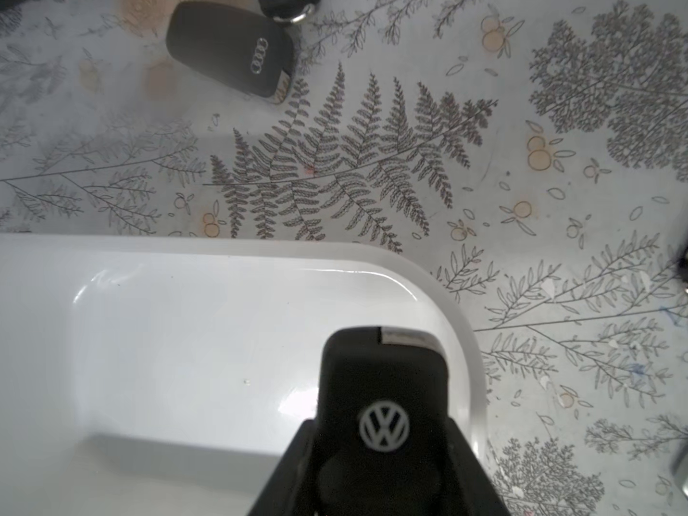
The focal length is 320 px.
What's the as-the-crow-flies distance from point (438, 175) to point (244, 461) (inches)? approximately 7.6 inches
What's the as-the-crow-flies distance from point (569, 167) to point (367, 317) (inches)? approximately 5.0 inches
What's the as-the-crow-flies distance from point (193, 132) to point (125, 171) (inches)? approximately 1.9 inches
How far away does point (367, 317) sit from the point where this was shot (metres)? approximately 0.178 metres
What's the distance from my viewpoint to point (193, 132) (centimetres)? approximately 19.4 centimetres
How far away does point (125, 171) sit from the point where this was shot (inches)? approximately 8.1 inches
